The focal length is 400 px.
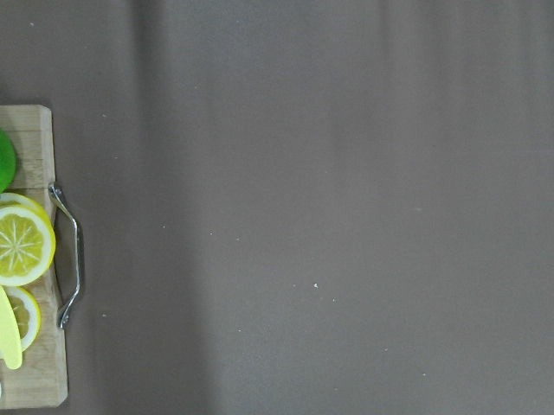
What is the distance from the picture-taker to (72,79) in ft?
1.059

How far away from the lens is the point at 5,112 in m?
0.304

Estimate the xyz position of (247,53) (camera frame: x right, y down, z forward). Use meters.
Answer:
(-0.025, -0.126, 0.328)

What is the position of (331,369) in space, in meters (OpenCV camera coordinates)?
(0.045, 0.140, 0.341)

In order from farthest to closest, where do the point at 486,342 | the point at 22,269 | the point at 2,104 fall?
the point at 486,342, the point at 2,104, the point at 22,269

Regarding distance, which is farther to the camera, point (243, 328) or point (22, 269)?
point (243, 328)

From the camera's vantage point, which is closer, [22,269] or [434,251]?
[22,269]

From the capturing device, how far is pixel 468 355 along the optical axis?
34.7 cm

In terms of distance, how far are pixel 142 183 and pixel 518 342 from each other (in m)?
0.350

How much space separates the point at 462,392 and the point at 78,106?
40.4 cm

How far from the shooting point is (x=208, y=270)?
0.333m

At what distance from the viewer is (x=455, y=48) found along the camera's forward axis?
1.103ft

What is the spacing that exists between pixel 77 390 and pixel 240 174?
8.87 inches

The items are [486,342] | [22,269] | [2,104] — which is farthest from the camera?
[486,342]

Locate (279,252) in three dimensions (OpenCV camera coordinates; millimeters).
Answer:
(1, 39, 335)

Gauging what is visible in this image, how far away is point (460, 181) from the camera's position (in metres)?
0.341

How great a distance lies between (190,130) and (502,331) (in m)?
0.318

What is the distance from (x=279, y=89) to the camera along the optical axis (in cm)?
33.1

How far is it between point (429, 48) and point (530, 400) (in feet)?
1.046

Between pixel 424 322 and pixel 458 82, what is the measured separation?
20.7cm

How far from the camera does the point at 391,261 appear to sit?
0.340 metres

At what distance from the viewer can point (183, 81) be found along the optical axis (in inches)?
12.87
